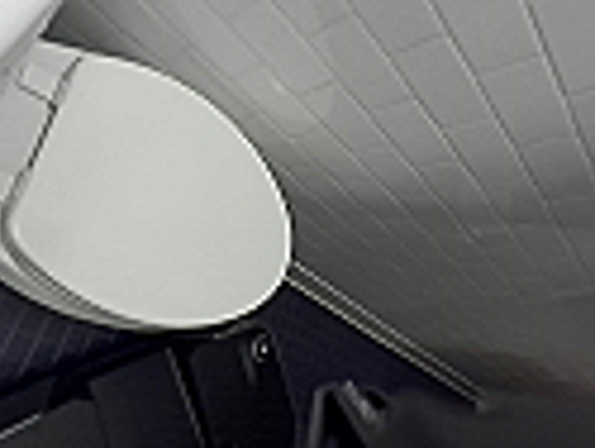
what is distance of pixel (x=240, y=226) to the camera
No need to be exact. -> approx. 70 cm
Distance of pixel (x=207, y=169) relative to pixel (x=483, y=193)? No need to be exact. -> approx. 48 cm
Answer this for the image: pixel (x=107, y=97) closer to the camera than pixel (x=483, y=193)? Write 1 for yes and 0 for no. -> 1
I want to know how far pixel (x=245, y=59) is from the camera. No need to be exact. -> approx. 62 cm
How far is pixel (x=207, y=169) from where the picture was taken? No need to be exact. -> approx. 67 cm
